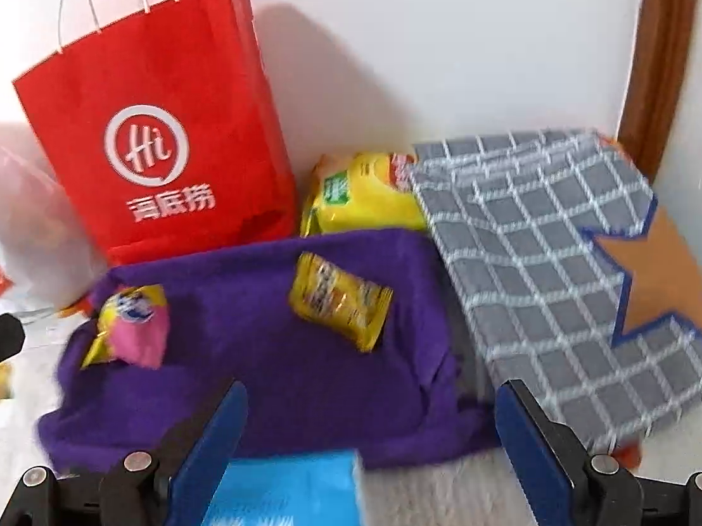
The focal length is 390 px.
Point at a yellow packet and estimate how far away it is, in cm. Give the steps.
Pixel: (330, 297)
Edges: (293, 282), (383, 323)
Size in pixels = sqrt((383 - 293)^2 + (323 - 282)^2) = 99 px
Real size ≈ 8.2 cm
Depth = focal length * real size / size in pixels = 390 * 8.2 / 99 = 32.3 cm
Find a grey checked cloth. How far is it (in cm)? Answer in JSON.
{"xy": [506, 205], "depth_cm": 37.1}
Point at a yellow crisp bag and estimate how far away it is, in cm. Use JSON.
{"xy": [365, 191], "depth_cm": 39.1}
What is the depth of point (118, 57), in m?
0.221
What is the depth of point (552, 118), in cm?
43.9
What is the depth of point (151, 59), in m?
0.230
